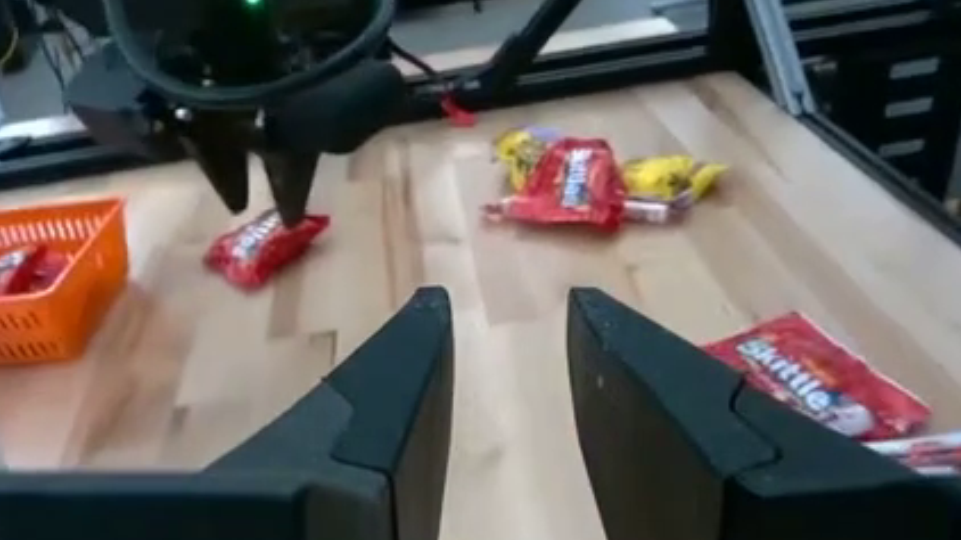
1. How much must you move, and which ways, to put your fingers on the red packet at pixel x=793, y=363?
right 15.6 centimetres; down 14.3 centimetres; forward 20.6 centimetres
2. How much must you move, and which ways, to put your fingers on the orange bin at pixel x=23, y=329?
left 25.5 centimetres; down 16.6 centimetres; forward 27.4 centimetres
